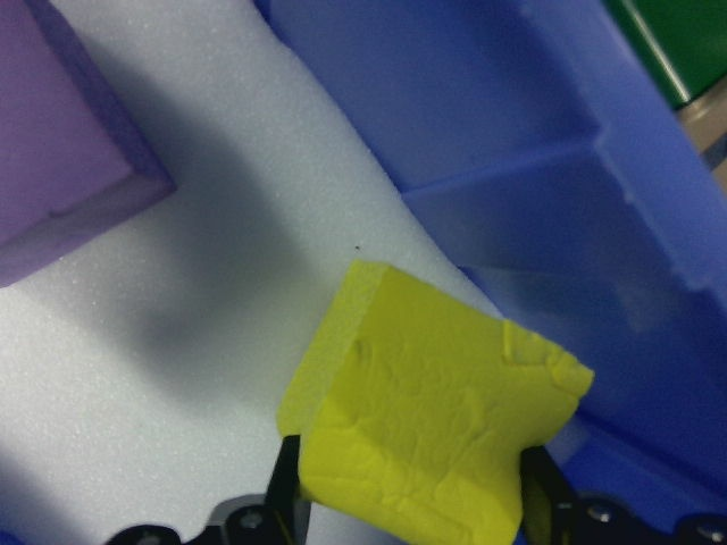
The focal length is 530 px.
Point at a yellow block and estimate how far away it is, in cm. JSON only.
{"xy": [420, 394], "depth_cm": 12.8}
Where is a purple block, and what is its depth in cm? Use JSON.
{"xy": [80, 169], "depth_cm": 10.7}
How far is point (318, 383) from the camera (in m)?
0.140
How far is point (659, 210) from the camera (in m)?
0.081
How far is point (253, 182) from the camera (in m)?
0.172
